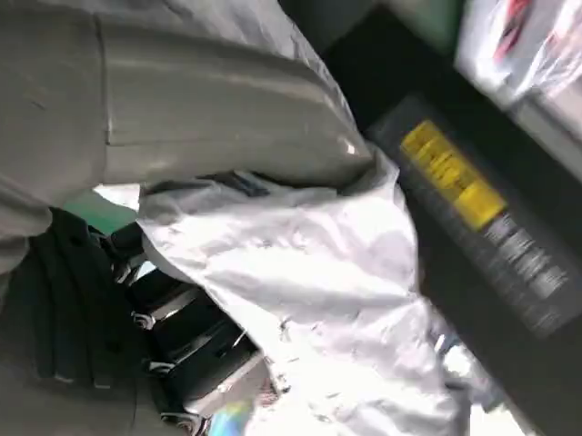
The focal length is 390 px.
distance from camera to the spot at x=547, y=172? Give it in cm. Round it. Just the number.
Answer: 29
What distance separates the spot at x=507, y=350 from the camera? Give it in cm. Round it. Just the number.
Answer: 28
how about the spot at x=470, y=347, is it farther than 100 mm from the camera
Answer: Yes.
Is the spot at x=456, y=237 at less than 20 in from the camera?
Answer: Yes.
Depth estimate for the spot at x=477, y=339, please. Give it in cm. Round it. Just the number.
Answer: 29
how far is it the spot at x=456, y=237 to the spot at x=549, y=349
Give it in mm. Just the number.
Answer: 99
